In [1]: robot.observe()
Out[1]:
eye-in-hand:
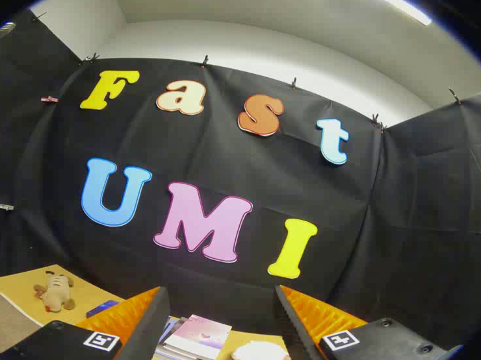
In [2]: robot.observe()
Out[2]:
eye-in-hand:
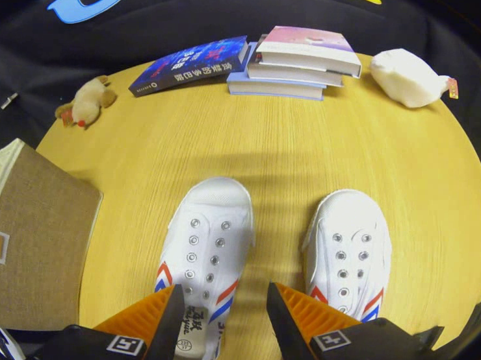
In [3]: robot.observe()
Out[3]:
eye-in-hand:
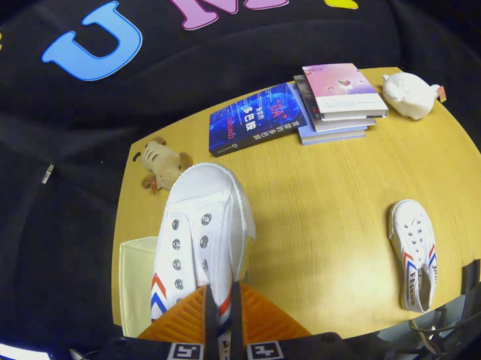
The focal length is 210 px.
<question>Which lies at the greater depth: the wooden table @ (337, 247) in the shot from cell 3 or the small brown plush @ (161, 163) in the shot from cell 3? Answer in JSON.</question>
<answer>{"estimate": "small brown plush"}</answer>
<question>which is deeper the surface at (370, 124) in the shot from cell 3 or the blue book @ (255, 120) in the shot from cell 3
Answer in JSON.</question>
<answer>{"estimate": "blue book @ (255, 120) in the shot from cell 3"}</answer>
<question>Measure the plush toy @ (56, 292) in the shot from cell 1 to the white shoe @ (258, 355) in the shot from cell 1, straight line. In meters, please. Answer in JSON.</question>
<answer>{"estimate_m": 0.711}</answer>
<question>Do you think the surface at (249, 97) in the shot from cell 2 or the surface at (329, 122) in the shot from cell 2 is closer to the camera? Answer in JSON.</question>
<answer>{"estimate": "surface at (329, 122) in the shot from cell 2"}</answer>
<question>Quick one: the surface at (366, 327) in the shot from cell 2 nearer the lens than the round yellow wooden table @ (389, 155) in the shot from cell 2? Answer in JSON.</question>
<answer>{"estimate": true}</answer>
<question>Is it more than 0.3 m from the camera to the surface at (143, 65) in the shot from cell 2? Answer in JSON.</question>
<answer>{"estimate": true}</answer>
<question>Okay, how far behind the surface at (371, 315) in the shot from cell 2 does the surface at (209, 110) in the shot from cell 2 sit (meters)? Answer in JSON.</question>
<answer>{"estimate_m": 0.232}</answer>
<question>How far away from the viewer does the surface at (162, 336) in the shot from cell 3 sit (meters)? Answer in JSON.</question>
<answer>{"estimate_m": 0.067}</answer>
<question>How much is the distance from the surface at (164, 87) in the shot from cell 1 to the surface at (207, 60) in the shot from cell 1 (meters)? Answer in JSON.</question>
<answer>{"estimate_m": 0.339}</answer>
